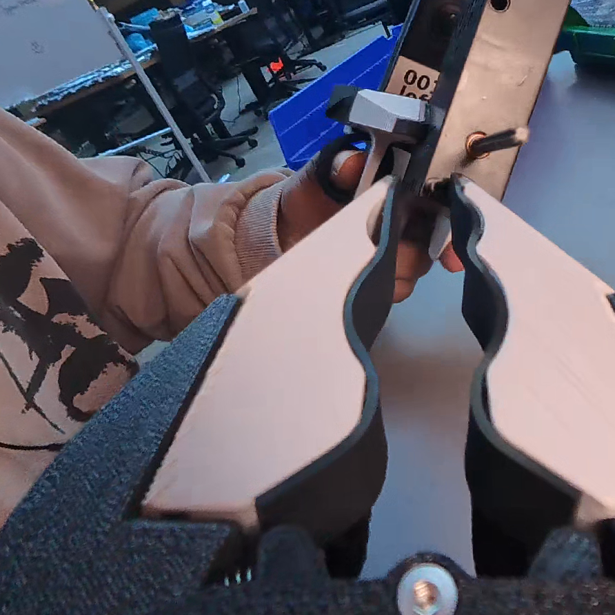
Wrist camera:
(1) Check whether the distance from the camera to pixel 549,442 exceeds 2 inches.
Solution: yes
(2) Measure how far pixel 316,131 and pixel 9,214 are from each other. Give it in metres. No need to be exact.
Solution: 0.34
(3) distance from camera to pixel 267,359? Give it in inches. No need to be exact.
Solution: 3
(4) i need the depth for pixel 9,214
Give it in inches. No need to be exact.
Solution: 15
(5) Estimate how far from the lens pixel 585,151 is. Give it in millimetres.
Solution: 410
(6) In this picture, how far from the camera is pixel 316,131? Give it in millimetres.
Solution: 624
